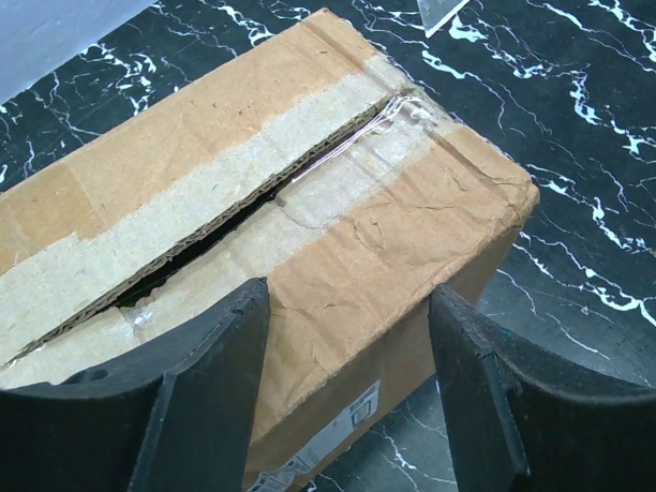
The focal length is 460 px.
| the box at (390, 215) depth along approach from the jaw tips | 2.3 cm |
| the box side-to-side offset from the fingertips | Right by 1.4 cm |
